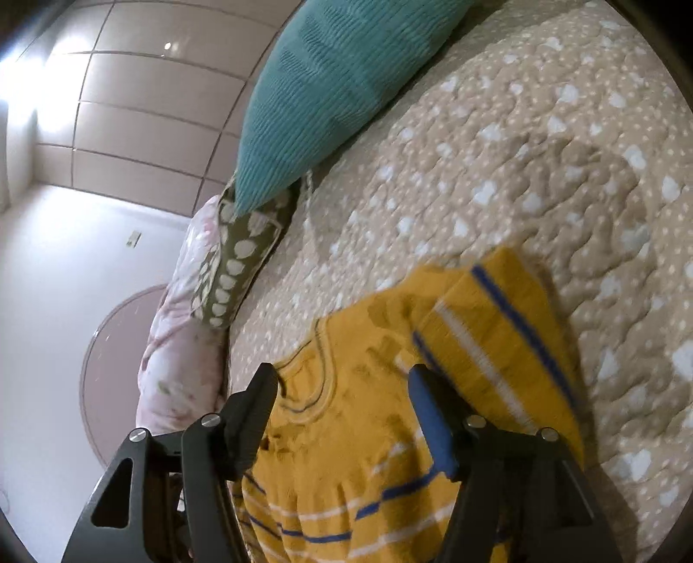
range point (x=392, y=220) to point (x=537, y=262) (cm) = 12.0
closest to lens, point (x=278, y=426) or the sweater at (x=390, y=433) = sweater at (x=390, y=433)
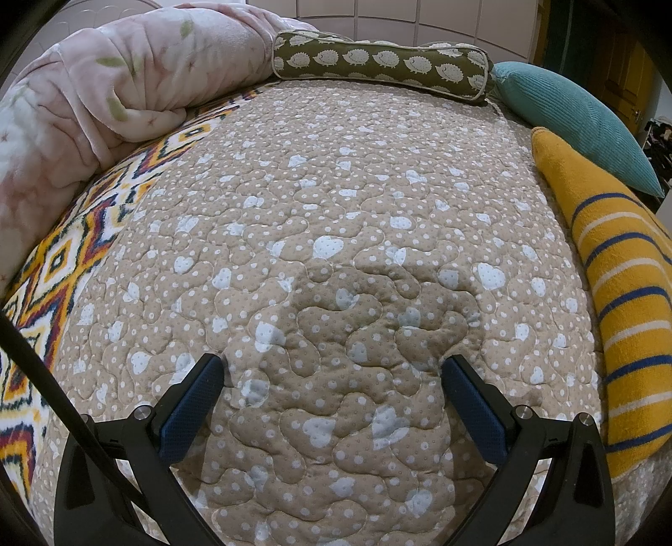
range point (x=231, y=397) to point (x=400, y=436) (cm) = 6.9
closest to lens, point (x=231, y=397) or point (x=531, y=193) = point (x=231, y=397)
